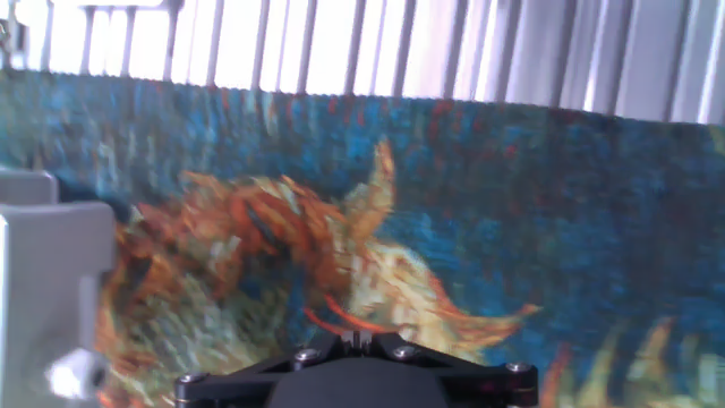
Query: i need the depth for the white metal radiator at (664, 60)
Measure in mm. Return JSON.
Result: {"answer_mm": 378}
